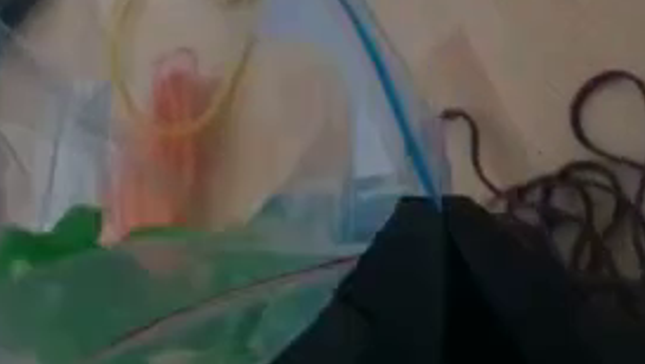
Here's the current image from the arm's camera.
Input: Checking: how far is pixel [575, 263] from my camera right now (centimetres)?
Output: around 23.7 cm
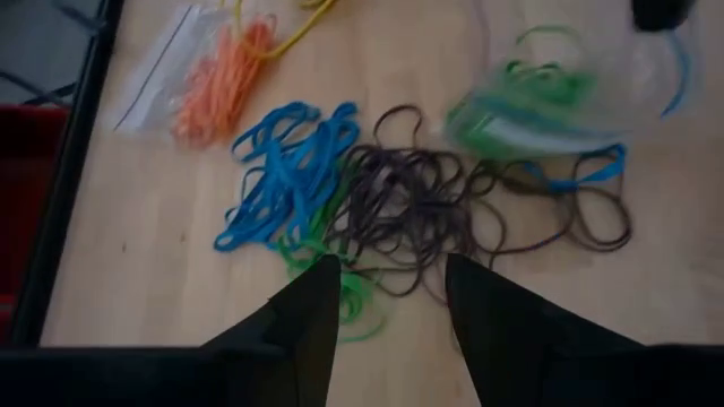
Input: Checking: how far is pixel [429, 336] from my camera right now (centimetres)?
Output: around 22.9 cm
